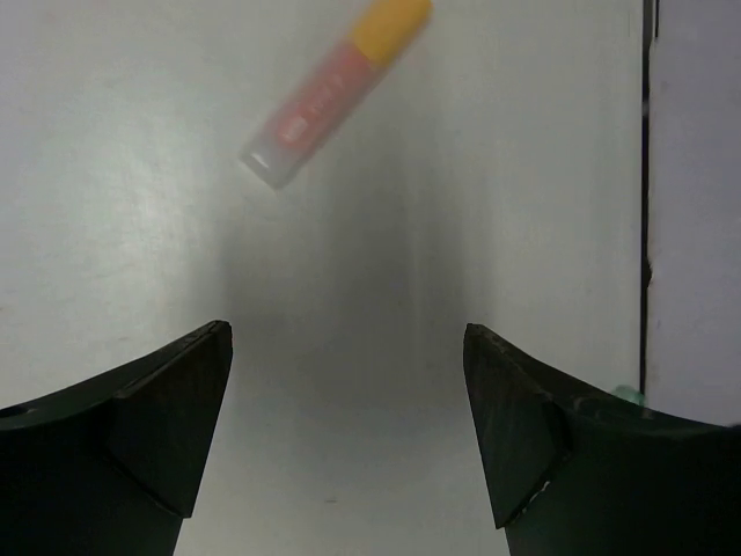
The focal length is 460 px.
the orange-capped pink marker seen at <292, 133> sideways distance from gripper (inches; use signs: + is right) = -1.1
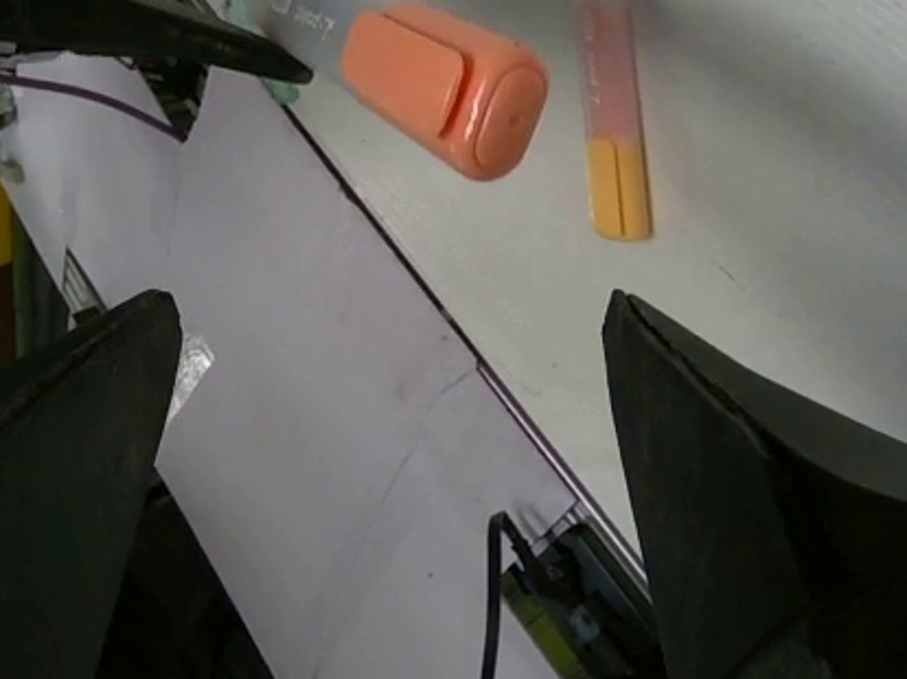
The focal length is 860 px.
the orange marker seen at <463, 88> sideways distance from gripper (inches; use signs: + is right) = 0.5
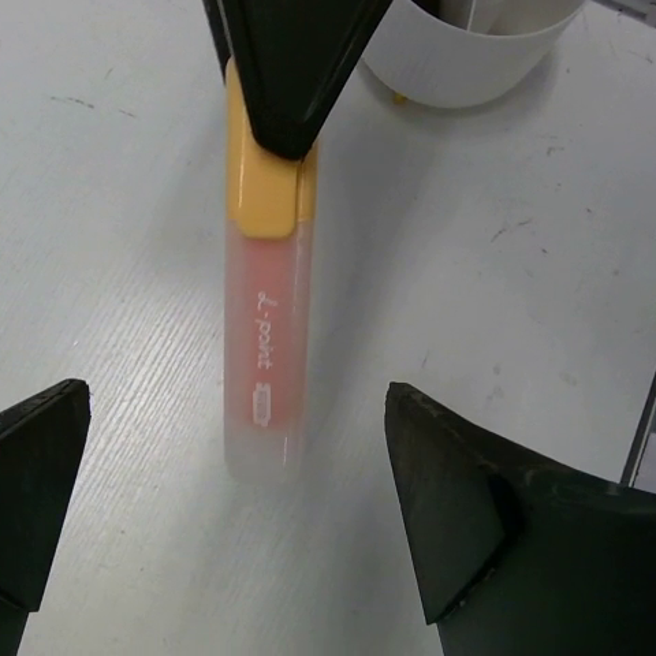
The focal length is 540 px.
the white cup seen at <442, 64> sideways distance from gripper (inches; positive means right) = 5.1
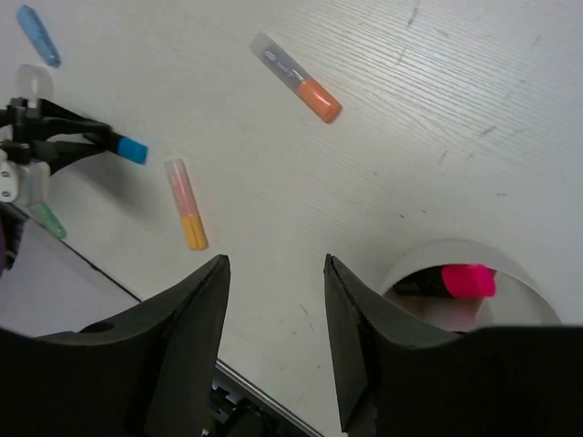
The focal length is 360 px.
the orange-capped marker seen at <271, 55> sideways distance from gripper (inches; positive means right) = -0.6
